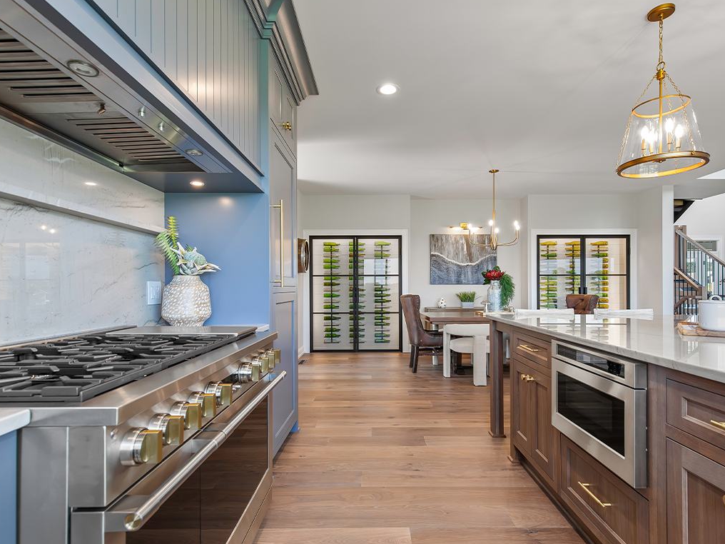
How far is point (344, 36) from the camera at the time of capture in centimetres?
249

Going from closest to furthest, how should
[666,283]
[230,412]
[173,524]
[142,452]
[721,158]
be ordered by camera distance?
[142,452] < [173,524] < [230,412] < [721,158] < [666,283]

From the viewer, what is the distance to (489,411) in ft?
11.2

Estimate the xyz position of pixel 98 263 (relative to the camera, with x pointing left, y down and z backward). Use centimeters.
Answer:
(108, -4, -176)

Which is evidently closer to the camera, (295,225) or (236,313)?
(236,313)

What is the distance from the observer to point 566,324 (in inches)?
88.3

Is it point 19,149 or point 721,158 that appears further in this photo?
point 721,158

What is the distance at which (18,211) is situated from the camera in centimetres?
137

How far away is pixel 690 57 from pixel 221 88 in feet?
9.48

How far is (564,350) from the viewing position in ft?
5.86

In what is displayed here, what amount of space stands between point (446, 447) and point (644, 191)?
5863mm

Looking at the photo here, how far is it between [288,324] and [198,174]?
1.19 meters

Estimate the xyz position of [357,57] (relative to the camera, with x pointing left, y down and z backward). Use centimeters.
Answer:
(3, -137, -272)

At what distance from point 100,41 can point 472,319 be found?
4608 mm

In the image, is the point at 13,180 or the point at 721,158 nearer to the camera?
the point at 13,180

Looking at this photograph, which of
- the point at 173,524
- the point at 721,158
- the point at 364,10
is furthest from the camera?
the point at 721,158

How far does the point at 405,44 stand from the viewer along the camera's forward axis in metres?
2.57

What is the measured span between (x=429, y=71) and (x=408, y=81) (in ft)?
0.62

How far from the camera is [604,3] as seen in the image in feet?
7.13

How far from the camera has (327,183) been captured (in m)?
6.11

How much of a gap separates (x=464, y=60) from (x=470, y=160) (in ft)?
7.56

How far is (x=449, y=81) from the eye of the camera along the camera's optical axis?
119 inches

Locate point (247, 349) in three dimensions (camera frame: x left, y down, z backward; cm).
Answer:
(41, 28, -153)
